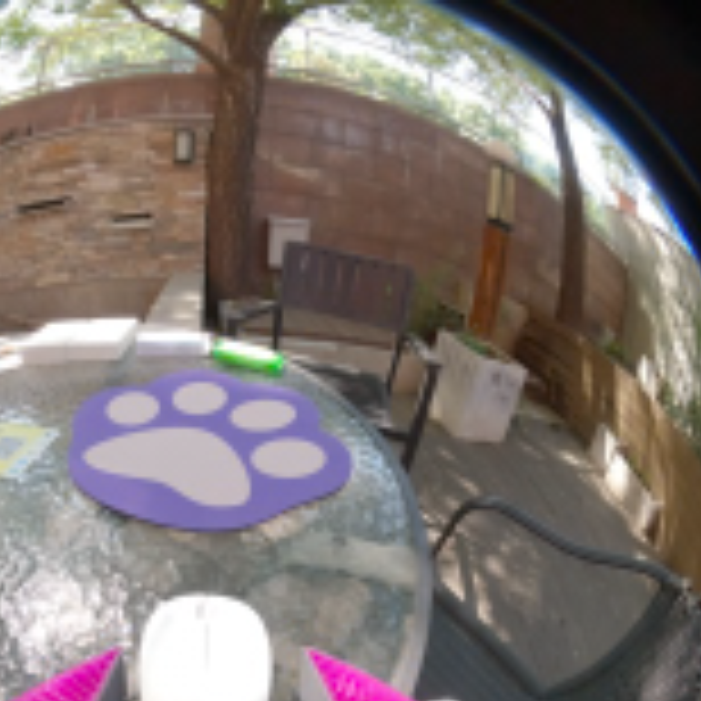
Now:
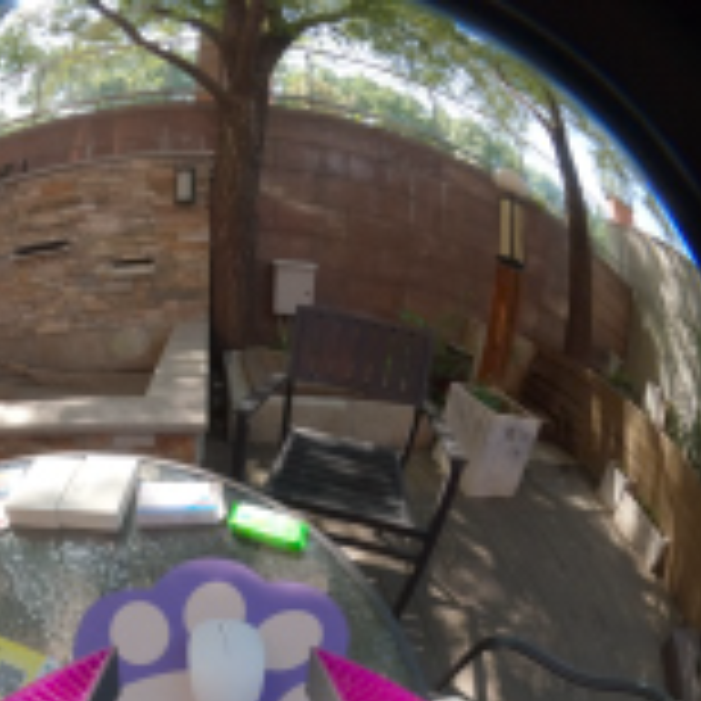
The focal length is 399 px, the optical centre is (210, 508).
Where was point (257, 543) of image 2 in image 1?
[239, 366]
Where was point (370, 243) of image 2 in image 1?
[364, 204]
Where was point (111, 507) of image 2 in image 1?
[113, 340]
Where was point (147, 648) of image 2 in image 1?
[139, 416]
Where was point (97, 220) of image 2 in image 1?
[98, 179]
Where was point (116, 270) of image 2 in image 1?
[115, 225]
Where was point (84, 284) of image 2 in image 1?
[83, 238]
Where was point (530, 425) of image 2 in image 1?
[516, 373]
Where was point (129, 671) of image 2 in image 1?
[121, 429]
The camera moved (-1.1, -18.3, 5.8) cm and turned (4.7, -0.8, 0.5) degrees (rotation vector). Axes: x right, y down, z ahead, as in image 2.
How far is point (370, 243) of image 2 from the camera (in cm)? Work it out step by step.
Match in image 1: (364, 204)
Lens distortion: too large to triangulate
Depth: about 254.2 cm
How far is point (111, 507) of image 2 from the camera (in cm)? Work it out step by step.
Match in image 1: (113, 340)
Lens distortion: too large to triangulate
Depth: about 45.6 cm
